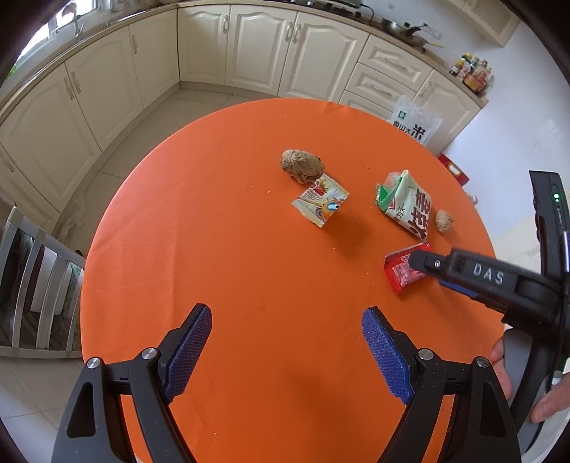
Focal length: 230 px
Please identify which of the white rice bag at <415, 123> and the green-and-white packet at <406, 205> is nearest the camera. The green-and-white packet.
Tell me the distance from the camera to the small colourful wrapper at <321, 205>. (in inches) 8.7 inches.
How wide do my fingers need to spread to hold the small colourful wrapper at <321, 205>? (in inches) 1.4 inches.
